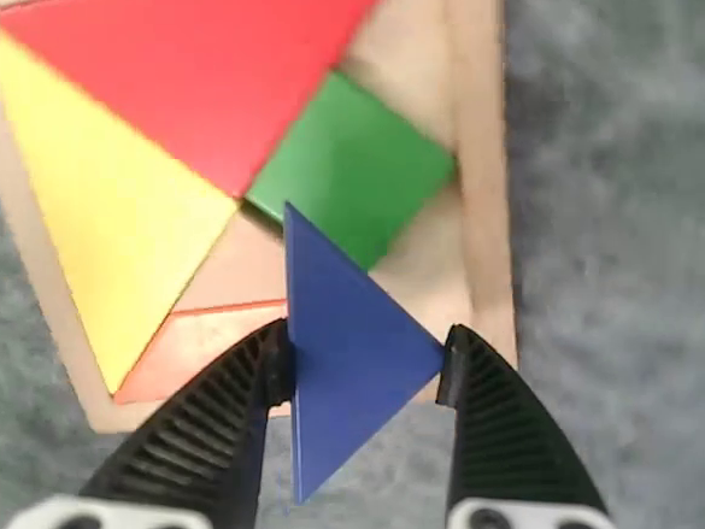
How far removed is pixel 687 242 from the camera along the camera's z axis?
13.8 cm

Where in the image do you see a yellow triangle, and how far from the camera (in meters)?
(118, 219), 0.139 meters

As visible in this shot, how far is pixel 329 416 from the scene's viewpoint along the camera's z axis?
12.4 centimetres

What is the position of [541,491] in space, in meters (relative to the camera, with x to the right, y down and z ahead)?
(0.028, 0.033, 0.082)

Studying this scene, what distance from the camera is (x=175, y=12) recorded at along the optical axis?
119 millimetres

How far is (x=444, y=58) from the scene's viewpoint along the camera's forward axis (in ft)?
0.395

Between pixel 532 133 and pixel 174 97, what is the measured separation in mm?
84

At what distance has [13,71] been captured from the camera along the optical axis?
127 millimetres

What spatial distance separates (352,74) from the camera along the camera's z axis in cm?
12.5

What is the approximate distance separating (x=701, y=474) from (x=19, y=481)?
223 millimetres

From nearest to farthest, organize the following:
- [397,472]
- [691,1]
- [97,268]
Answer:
[691,1]
[97,268]
[397,472]

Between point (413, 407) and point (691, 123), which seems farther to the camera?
point (413, 407)

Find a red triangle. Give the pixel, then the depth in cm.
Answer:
(205, 74), 12.3 cm

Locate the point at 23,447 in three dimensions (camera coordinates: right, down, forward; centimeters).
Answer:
(-11.2, 6.2, 18.7)

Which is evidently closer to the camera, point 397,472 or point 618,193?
point 618,193

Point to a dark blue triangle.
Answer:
(341, 352)

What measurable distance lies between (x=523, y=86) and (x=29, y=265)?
0.135 meters

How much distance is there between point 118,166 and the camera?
13.3cm

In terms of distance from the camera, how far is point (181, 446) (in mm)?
87

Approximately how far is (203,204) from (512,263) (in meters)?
0.081

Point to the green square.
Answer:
[354, 165]
